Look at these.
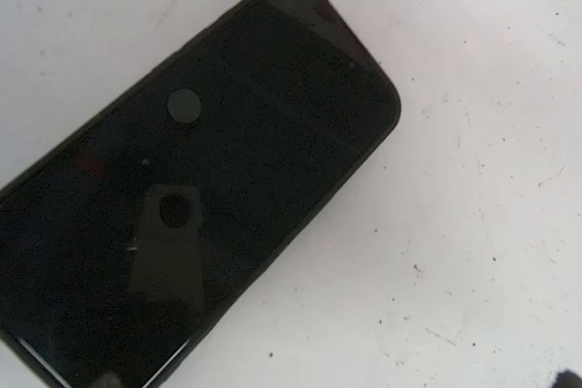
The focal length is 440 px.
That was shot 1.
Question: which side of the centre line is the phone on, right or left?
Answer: Left.

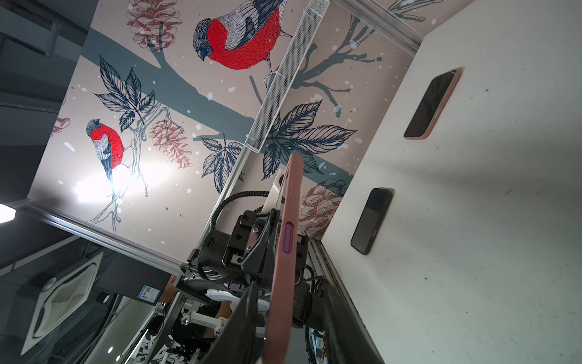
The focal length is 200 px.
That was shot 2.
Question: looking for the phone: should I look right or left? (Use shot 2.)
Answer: Right.

